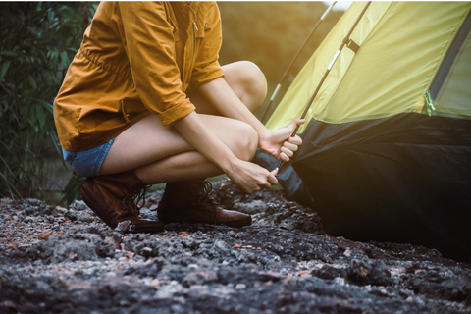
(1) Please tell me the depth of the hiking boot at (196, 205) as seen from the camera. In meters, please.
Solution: It's 1.224 m away.
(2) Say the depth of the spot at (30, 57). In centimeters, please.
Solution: Depth: 167.1 cm.
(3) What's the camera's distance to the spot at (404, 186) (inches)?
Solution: Roughly 44.2 in.
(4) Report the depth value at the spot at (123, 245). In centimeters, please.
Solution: The depth is 95.5 cm.
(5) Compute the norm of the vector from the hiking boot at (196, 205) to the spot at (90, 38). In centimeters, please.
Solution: That's roughly 51.5 cm.
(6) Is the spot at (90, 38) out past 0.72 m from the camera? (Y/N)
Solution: Y
